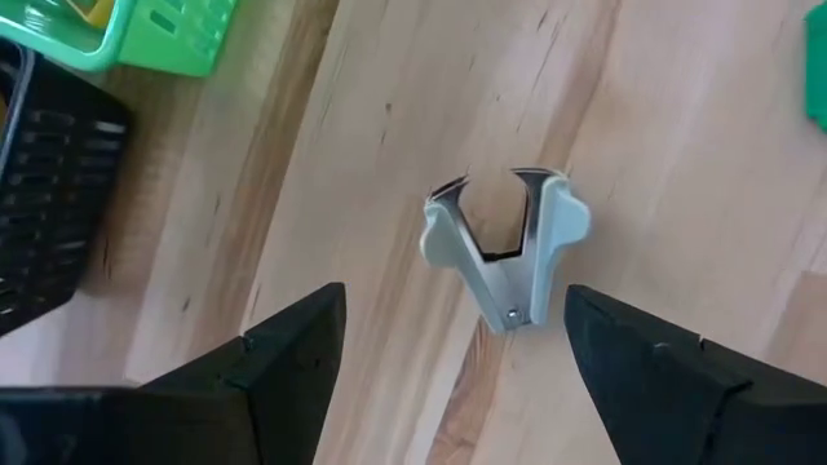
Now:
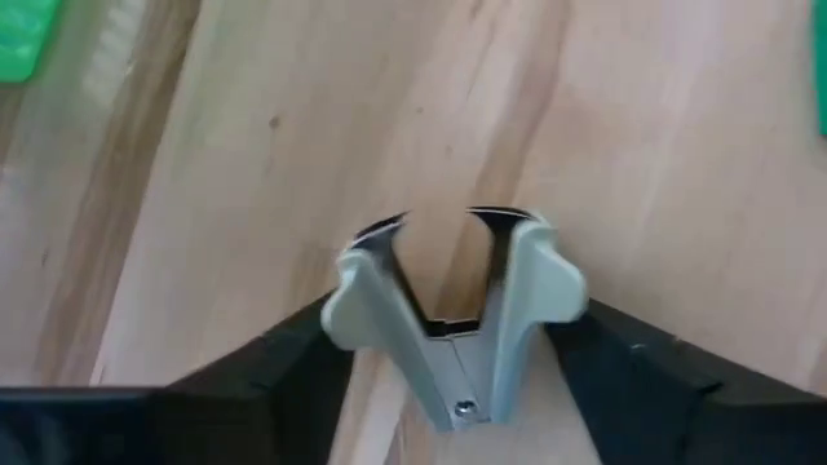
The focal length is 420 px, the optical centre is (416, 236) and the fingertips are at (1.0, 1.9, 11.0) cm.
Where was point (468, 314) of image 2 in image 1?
[512, 246]
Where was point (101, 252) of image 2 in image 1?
[257, 203]
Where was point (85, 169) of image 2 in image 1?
[246, 141]
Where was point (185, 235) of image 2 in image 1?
[319, 190]
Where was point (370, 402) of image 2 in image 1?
[454, 313]
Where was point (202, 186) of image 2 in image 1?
[333, 154]
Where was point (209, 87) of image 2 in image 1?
[339, 83]
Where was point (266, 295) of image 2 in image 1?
[377, 233]
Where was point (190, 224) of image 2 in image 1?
[323, 182]
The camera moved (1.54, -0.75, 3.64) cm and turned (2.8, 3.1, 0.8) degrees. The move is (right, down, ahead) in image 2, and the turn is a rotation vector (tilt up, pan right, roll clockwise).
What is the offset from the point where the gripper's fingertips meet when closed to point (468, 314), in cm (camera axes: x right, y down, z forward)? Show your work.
Same point in image 1: (512, 246)
Lens distortion: small
Without the rotation = (512, 246) rotated by (-2.8, -3.1, -0.8) degrees = (489, 265)
Disparity in y = 265 - 314 = -49 px
Pixels from centre = 265 - 236 = 29 px
Depth = (focal length * move down - pixels from centre * move ahead) / disparity = (420 * (-0.75) - 29 * 3.64) / (-49) = (-315 - 105.56) / (-49) = -420.56 / (-49) = 8.6 cm
Right of the camera = (x - centre x) * depth / focal length = (468 - 416) * 8.6 / 420 = 1.1 cm
Down from the camera = (y - centre y) * depth / focal length = (314 - 236) * 8.6 / 420 = 1.6 cm
From the fingertips = (right, down, depth) - fingertips = (1.1, 1.6, 8.6) - (1.0, 1.9, 11.0) = (0.1, -0.3, -2.4) cm
Is that point where the fingertips would close? maybe
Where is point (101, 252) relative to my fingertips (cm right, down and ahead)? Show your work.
Same point in image 1: (257, 203)
Lens distortion: small
Without the rotation = (257, 203) rotated by (-2.8, -3.1, -0.8) degrees = (231, 226)
Disparity in x = 231 - 101 = 130 px
Pixels from centre = 231 - 416 = -185 px
Depth = (focal length * move right - pixels from centre * move ahead) / disparity = (420 * 1.54 - (-185) * 3.64) / 130 = (646.8 - (-673.4)) / 130 = 1320.2 / 130 = 10.2 cm
Right of the camera: about -7.8 cm
Down from the camera: about 0.4 cm
From the fingertips = (right, down, depth) - fingertips = (-7.8, 0.4, 10.2) - (1.0, 1.9, 11.0) = (-8.8, -1.5, -0.8) cm
Is that point where the fingertips would close? no
